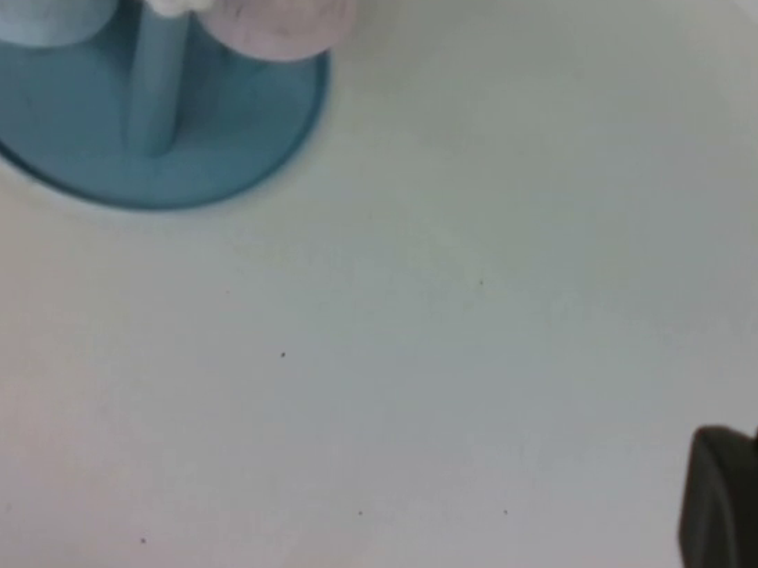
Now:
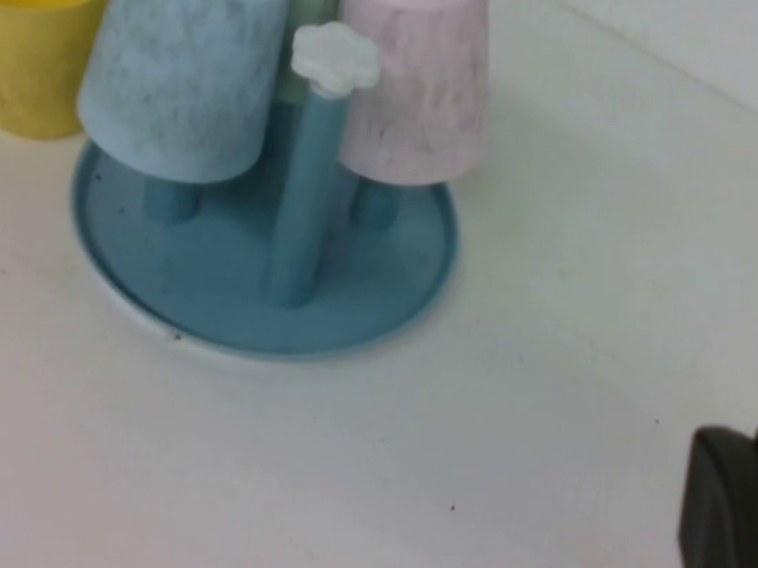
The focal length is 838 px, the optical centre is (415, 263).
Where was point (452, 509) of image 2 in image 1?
[284, 355]
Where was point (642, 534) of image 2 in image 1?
[445, 381]
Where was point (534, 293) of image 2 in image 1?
[396, 150]
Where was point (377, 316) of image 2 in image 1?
[237, 170]
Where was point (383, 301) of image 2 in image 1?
[244, 154]
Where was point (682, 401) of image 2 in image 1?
[511, 264]
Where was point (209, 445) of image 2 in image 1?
[65, 290]
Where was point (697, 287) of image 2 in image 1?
[555, 150]
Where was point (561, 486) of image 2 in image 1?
[384, 339]
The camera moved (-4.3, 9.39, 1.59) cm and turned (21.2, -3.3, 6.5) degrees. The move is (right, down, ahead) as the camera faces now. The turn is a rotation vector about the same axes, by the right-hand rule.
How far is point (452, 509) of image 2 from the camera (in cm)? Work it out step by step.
In image 1: (284, 355)
Lens distortion: small
With the camera's turn undone = (284, 355) rotated by (-21.2, 3.3, -6.5) degrees = (352, 710)
Parallax in y = 710 − 509 = 201 px
Pixels from centre = 710 − 263 = 447 px
Depth = (focal length × move down − pixels from centre × move ahead) / parallax = (838 × 9.39 − 447 × 1.59) / 201 = (7868.82 − 710.73) / 201 = 7158.09 / 201 = 35.6 cm
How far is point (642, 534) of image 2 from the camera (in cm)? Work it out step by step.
In image 1: (445, 381)
Lens distortion: small
With the camera's turn undone = (445, 381) rotated by (-21.2, 3.3, -6.5) degrees = (536, 724)
Parallax in y = 724 − 534 = 190 px
Pixels from centre = 724 − 263 = 461 px
Depth = (focal length × move down − pixels from centre × move ahead) / parallax = (838 × 9.39 − 461 × 1.59) / 190 = (7868.82 − 732.99) / 190 = 7135.83 / 190 = 37.6 cm
